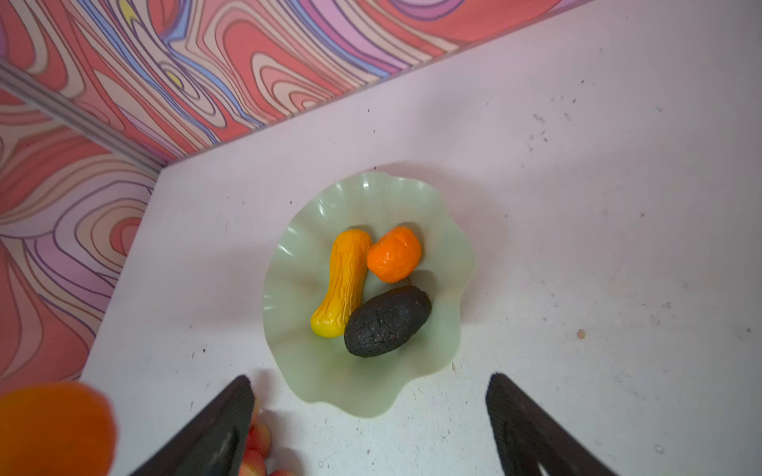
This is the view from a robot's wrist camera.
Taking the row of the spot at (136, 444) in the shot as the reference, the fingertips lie above it.
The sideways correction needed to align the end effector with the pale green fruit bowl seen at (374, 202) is 1cm right.
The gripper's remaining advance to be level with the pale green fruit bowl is 24cm.
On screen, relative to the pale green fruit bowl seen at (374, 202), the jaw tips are lower.
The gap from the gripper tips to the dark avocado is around 16cm.
